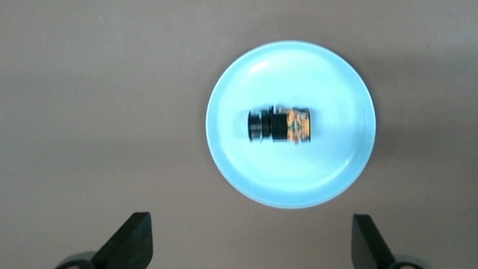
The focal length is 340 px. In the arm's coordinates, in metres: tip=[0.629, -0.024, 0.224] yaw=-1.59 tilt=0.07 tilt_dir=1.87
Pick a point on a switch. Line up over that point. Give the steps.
Switch: at (281, 127)
Spot straight below the gripper: (276, 141)
Error right in the image ≈ 0.007 m
Error up in the image ≈ 0.016 m
Image right, in the arm's axes = (cos(yaw), sin(yaw)) = (cos(-1.59), sin(-1.59)) = (-0.019, -1.000)
Image up, in the arm's axes = (-sin(yaw), cos(yaw)) = (1.000, -0.019)
Move = error right * image right + error up * image up = 0.007 * (-0.019, -1.000) + 0.016 * (1.000, -0.019) = (0.016, -0.007) m
Target = tip + move = (0.629, -0.024) + (0.016, -0.007) = (0.645, -0.031) m
Distance to move = sqrt(0.016^2 + (-0.007)^2) = 0.017 m
Lined up already (within 0.02 m)? 0.017 < 0.02, so yes
